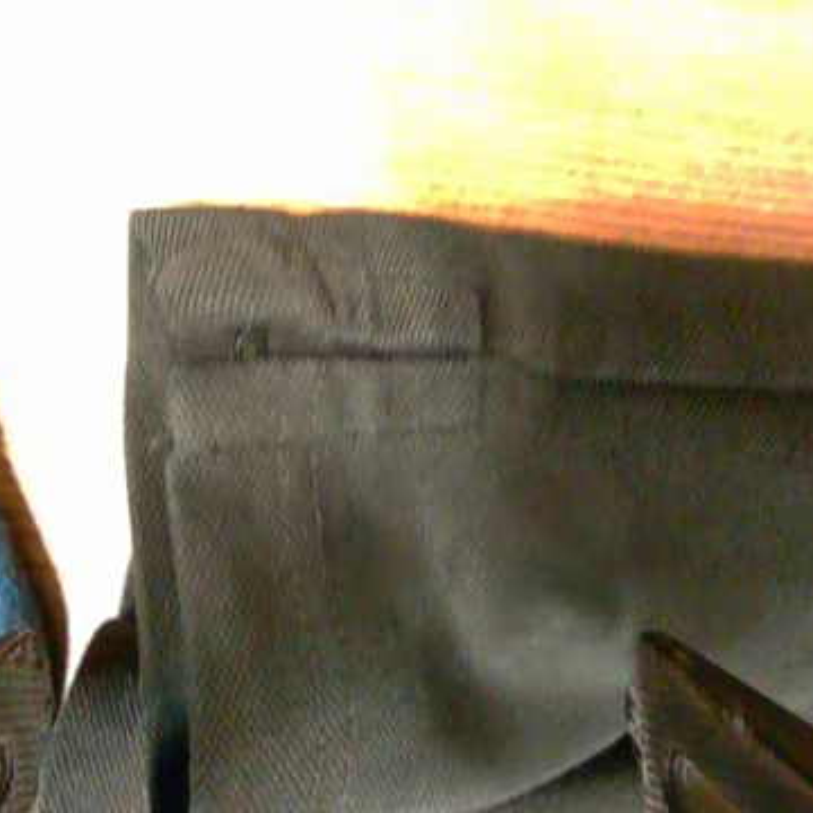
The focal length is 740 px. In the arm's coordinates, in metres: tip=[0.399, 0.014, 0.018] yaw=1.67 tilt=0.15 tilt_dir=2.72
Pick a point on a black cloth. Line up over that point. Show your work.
Black cloth: pixel (511, 448)
Going straight down, the gripper lands at: (337, 666)
Error right in the picture ≈ 0.025 m
Error up in the picture ≈ 0.026 m
Picture right, in the arm's axes = (cos(yaw), sin(yaw)) = (cos(1.67), sin(1.67)) = (-0.099, 0.995)
Picture up, in the arm's axes = (-sin(yaw), cos(yaw)) = (-0.995, -0.099)
Move = error right · picture right + error up · picture up = 0.025 · (-0.099, 0.995) + 0.026 · (-0.995, -0.099) = (-0.028, 0.022) m
Goal = tip + move = (0.399, 0.014) + (-0.028, 0.022) = (0.371, 0.036) m
Distance to move = √((-0.028)² + 0.022²) = 0.036 m
Lined up already (within 0.02 m)? 0.036 ≥ 0.02, so no
